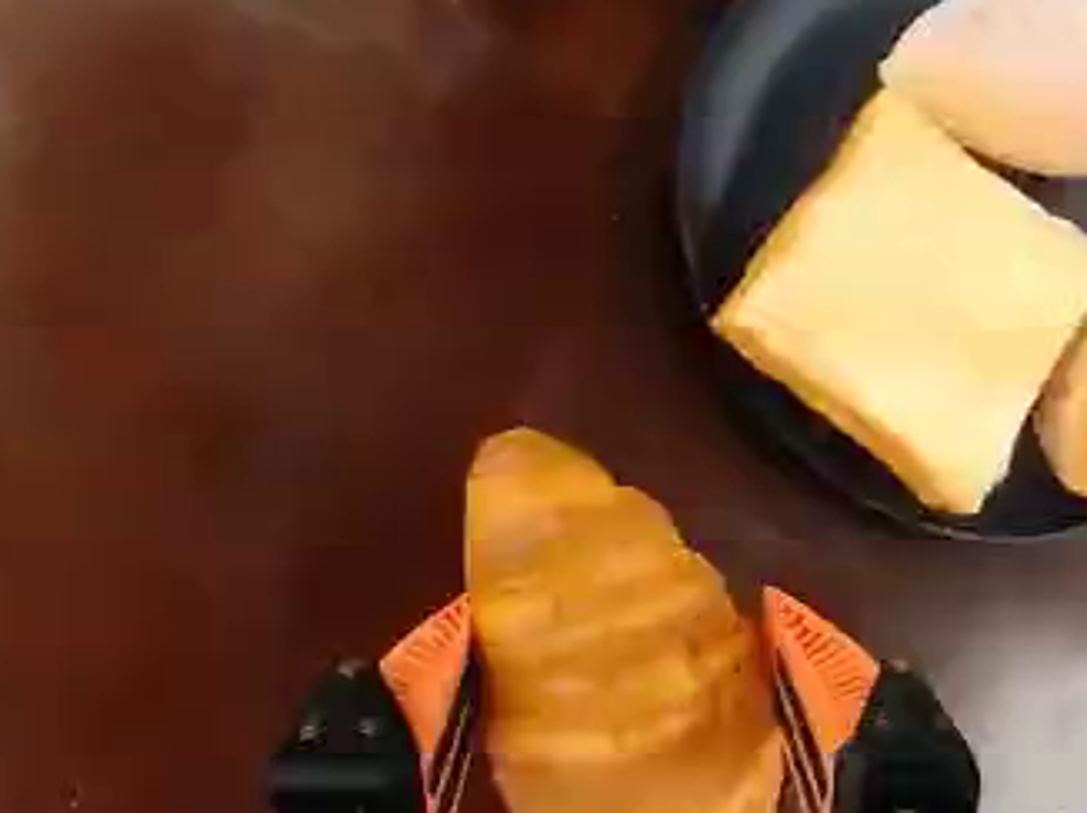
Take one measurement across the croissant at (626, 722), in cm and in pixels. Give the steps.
Physical span: about 5.9 cm
Endpoints: (489, 739), (768, 705)
Span in pixels = sqrt((768 - 489)^2 + (739 - 705)^2) = 281 px
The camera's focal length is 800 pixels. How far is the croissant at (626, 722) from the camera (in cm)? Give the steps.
Depth = focal length * physical span / span in pixels = 800 * 5.9 / 281 = 16.8 cm
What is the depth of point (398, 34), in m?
0.282
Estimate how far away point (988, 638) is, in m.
0.309
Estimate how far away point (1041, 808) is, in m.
0.306
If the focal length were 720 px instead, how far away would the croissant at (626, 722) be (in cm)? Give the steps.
Depth = focal length * physical span / span in pixels = 720 * 5.9 / 281 = 15.1 cm
